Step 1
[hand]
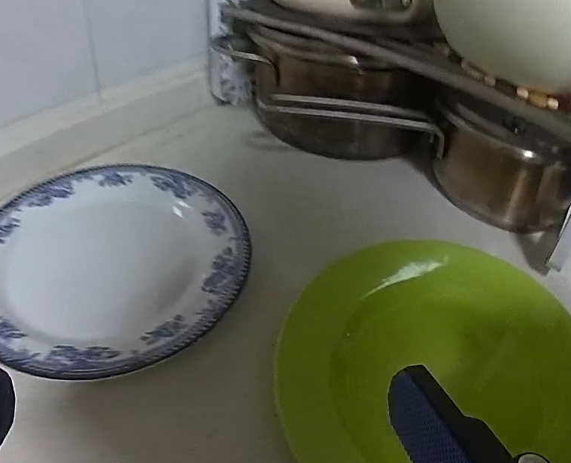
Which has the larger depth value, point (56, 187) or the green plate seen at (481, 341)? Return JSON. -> {"answer": "point (56, 187)"}
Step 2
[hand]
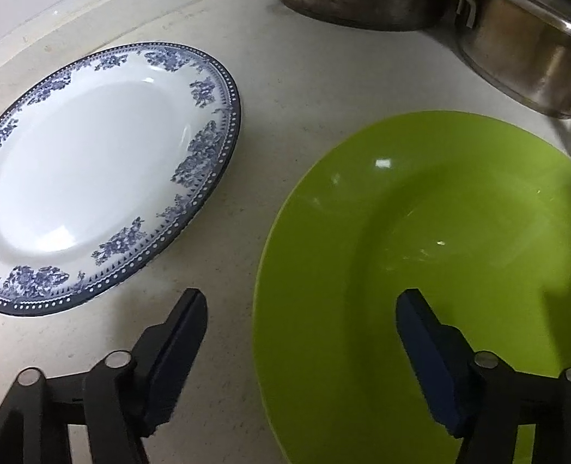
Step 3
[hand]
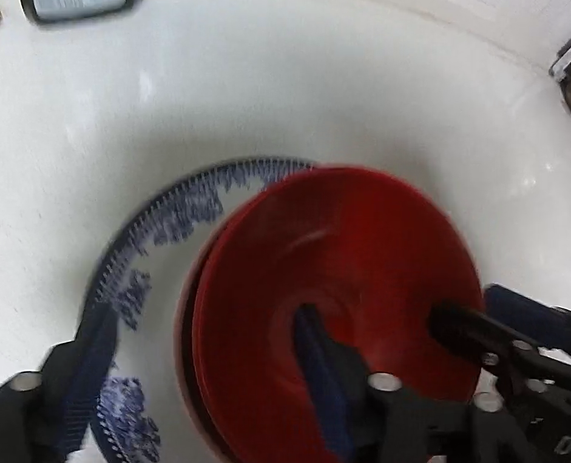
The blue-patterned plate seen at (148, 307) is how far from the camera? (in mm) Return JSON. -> {"answer_mm": 170}
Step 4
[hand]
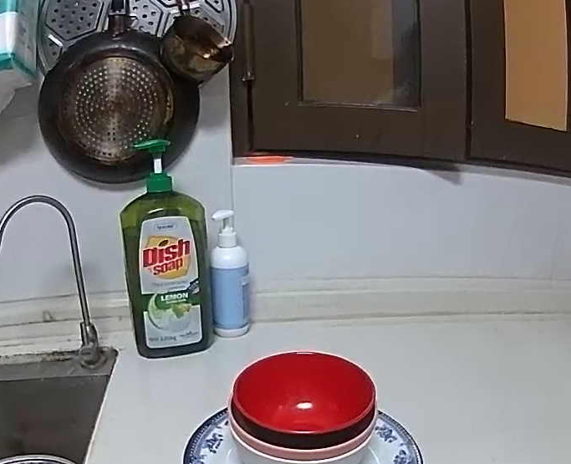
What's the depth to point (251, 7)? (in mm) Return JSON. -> {"answer_mm": 759}
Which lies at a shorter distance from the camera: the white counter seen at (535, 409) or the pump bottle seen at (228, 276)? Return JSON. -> {"answer": "white counter"}
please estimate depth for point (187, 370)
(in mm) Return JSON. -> {"answer_mm": 638}
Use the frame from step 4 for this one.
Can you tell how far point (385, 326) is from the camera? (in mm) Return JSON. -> {"answer_mm": 791}
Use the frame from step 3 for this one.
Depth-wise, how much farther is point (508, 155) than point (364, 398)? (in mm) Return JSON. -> {"answer_mm": 292}
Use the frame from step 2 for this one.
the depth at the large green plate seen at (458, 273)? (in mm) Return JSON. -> {"answer_mm": 135}
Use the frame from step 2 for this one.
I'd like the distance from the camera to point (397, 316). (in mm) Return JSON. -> {"answer_mm": 107}
